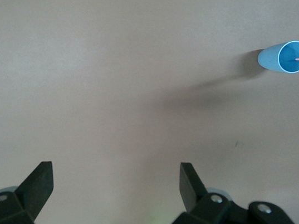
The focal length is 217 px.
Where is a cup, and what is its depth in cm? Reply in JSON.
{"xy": [284, 57], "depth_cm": 59.4}
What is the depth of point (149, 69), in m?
0.625
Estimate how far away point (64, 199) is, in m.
0.676
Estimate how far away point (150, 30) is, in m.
0.610
